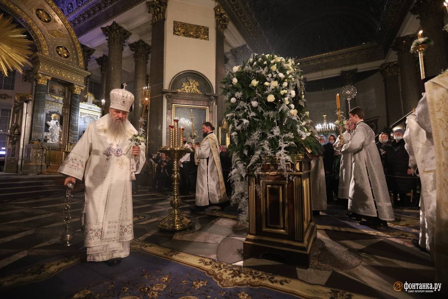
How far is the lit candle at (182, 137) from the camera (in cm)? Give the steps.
Edge pixels: (182, 127), (181, 147)
True size ≈ 37.9 cm
Size in pixels = √((182 - 181)² + (147 - 127)²) = 20 px
Focal length ≈ 200 px
Distance = focal length · true size / size in pixels = 200 · 37.9 / 20 = 379.0 cm
